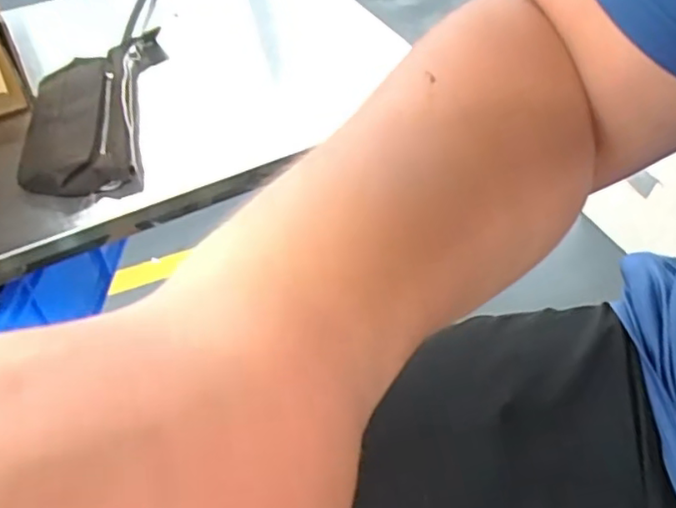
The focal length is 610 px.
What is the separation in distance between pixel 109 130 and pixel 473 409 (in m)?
0.50

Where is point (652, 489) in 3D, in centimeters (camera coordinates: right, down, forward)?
(14.7, 11.0, 28.8)

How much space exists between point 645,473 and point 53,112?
642mm

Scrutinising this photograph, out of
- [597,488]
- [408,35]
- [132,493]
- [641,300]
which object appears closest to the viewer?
[132,493]

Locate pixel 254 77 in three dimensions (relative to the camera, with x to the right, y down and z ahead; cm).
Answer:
(-12.5, -26.6, 91.2)

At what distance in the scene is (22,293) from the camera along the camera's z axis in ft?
2.32

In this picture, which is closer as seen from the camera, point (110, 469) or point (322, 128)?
point (110, 469)

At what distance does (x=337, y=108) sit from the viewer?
0.96 metres

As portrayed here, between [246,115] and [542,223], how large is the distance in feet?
2.55

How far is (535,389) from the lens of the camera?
12.62 inches

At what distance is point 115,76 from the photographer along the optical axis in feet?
2.37

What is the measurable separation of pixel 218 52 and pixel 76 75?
24.3cm

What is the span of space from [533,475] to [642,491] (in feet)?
0.16

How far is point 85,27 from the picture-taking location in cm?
94.7

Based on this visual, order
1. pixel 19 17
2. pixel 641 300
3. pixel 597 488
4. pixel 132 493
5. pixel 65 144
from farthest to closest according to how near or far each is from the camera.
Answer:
pixel 19 17 > pixel 65 144 > pixel 641 300 > pixel 597 488 > pixel 132 493

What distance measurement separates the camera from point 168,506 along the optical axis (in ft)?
0.28

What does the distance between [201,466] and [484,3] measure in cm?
25.2

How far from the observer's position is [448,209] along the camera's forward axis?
192 mm

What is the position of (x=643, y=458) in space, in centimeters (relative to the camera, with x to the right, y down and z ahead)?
(14.6, 9.7, 29.3)

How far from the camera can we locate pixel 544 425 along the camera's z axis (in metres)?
0.31

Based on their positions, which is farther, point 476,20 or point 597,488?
point 597,488

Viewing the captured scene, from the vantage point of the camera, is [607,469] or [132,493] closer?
[132,493]

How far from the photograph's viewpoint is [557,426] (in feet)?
1.00
